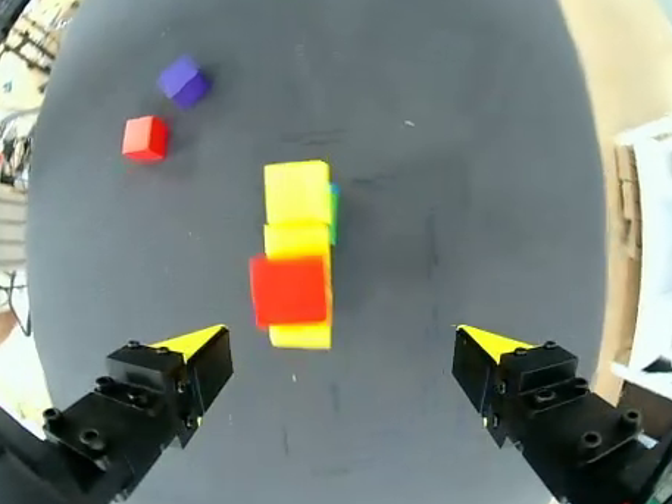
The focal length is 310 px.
pixel (387, 100) depth from viewpoint:
23 cm
pixel (308, 291) camera depth:
14 cm
pixel (308, 291) ↔ pixel (272, 109) distance:
17 cm
distance pixel (387, 100) to pixel (243, 382):
27 cm
